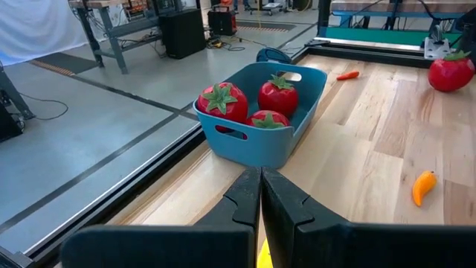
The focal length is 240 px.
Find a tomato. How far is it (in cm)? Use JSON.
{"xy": [278, 100], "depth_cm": 38.7}
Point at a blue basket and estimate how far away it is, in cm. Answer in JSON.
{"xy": [262, 151], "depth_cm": 28.9}
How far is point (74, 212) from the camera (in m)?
1.416
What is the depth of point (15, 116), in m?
2.264
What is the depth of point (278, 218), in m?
0.072
